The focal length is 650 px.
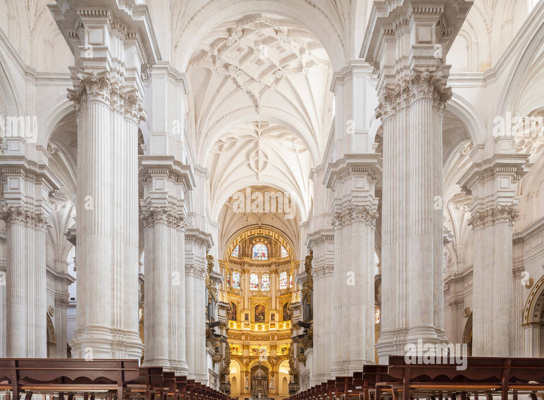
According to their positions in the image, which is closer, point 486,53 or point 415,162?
point 415,162

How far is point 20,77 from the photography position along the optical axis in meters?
20.9

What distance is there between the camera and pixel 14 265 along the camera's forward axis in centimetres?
1994

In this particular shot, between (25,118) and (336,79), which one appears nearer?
(25,118)

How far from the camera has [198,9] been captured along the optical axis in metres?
25.9

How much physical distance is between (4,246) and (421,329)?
844 inches

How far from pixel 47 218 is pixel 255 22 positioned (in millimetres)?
14758

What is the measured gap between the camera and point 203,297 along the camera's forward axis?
111ft

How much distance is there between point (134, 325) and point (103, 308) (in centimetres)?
141

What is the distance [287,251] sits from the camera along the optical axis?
64790mm

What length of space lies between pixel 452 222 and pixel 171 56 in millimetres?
21674

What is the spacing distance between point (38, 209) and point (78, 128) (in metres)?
8.23

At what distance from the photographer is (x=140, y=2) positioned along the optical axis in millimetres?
15276

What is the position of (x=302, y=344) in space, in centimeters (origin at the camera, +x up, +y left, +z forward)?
(-987, -207, 4389)

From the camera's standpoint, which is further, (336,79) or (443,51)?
(336,79)

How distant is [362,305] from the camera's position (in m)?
21.8

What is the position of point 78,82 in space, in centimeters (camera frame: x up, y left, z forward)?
(240, 395, 1330)

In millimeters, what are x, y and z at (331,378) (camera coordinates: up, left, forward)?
(-6798, -2267, 24454)

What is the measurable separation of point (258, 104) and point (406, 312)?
949 inches

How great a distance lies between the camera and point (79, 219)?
12.9m

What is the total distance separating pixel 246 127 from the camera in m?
42.3

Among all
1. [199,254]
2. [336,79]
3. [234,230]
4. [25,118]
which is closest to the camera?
[25,118]

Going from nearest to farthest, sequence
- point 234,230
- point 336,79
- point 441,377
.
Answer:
point 441,377 → point 336,79 → point 234,230
